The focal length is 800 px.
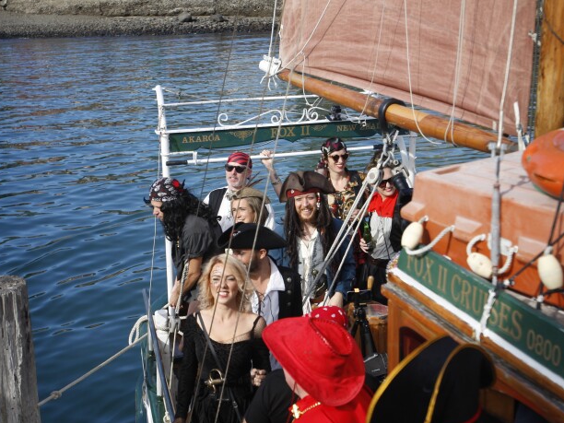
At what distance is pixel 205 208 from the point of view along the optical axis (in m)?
5.82

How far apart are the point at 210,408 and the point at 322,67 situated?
3.32 metres

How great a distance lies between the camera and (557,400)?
252 cm

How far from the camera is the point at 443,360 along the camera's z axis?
93.4 inches

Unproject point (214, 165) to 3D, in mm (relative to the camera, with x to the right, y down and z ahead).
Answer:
(-1374, -934, 16345)

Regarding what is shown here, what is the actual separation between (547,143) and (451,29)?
8.52 ft

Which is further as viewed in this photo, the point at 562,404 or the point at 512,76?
the point at 512,76

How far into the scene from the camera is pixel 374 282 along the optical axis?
20.1 feet

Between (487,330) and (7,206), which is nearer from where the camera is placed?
(487,330)

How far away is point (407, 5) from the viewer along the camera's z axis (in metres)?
5.59

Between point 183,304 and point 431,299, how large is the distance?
119 inches

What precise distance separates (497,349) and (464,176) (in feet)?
2.41

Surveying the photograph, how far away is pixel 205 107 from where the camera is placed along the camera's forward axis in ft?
76.1

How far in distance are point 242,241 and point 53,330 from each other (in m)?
5.60

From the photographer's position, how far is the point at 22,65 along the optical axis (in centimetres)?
3041

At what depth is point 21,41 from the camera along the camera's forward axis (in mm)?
37667

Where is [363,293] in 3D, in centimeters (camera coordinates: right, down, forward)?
(58, 58, 566)

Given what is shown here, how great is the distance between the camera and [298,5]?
6.94 metres

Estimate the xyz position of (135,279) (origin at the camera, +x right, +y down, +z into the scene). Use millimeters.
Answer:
(-2045, 950, 11184)

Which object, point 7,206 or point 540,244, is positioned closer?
point 540,244

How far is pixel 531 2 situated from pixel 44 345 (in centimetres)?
701

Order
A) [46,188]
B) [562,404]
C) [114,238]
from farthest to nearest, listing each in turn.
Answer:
[46,188] → [114,238] → [562,404]

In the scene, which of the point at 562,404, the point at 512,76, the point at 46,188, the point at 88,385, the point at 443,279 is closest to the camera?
the point at 562,404
